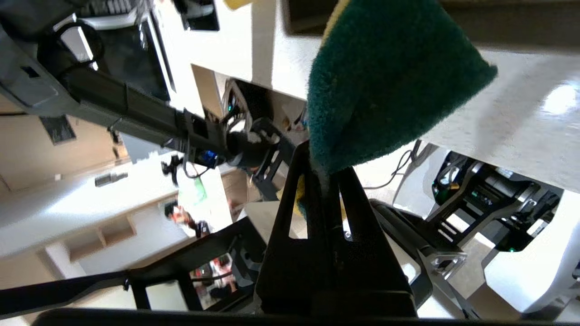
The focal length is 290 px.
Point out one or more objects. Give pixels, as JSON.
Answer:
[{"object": "sponge", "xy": [390, 76]}]

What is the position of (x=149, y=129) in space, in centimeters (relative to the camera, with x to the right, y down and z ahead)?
(-23.1, -5.4, 48.2)

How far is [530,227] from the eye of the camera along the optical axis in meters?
0.910

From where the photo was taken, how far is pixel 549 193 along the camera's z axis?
33.84 inches

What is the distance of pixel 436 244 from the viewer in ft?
2.492

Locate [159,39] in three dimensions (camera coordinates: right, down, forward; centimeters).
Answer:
(-56.1, -52.8, 125.8)

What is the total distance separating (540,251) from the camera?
84.2 cm

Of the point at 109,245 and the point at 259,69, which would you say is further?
the point at 109,245

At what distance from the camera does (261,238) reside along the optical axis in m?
0.343

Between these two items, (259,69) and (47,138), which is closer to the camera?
(259,69)

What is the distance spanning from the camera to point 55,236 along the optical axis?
2713 millimetres

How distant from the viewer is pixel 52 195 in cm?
285.2

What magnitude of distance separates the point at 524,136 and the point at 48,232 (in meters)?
3.537

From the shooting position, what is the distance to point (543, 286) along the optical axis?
2.843ft

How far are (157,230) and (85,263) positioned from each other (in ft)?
3.580

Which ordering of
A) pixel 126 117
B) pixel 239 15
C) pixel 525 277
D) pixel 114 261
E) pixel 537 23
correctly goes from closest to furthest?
pixel 537 23 < pixel 126 117 < pixel 239 15 < pixel 525 277 < pixel 114 261

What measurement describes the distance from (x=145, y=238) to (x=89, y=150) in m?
2.331

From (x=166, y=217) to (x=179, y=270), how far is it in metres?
5.166
